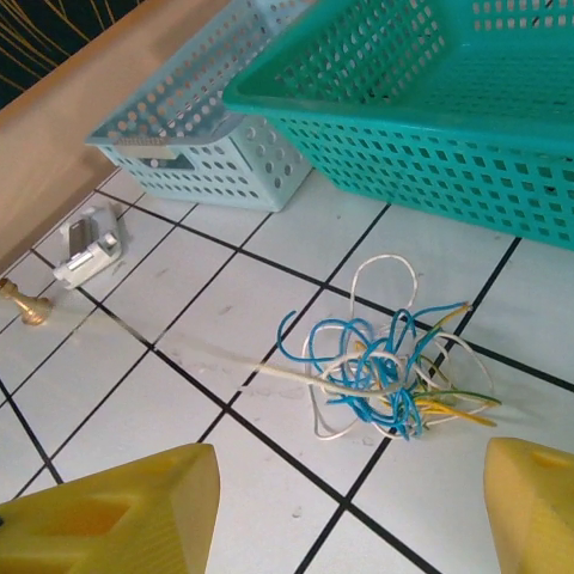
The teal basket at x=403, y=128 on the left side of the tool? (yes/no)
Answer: No.
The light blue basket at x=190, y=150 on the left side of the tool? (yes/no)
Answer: Yes.
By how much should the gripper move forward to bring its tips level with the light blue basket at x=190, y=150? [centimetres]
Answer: Measured along the approach axis, the fingertips are short of the light blue basket at x=190, y=150 by 30cm.
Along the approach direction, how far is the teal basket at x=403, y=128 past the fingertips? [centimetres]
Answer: The axial distance from the jaws to the teal basket at x=403, y=128 is 15cm.
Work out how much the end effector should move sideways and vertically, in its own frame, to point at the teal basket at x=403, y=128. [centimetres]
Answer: Aligning the claw with the teal basket at x=403, y=128 in the gripper's frame takes 3cm right and 4cm up.
